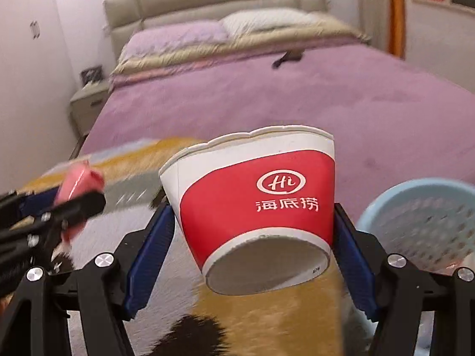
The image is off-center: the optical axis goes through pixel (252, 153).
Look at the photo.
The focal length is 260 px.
- Estimate the camera-relative 3D coordinates of the cup. Units: cm. Axes: x right, y down, z forward.
= (0.0, 2.2, 10.4)
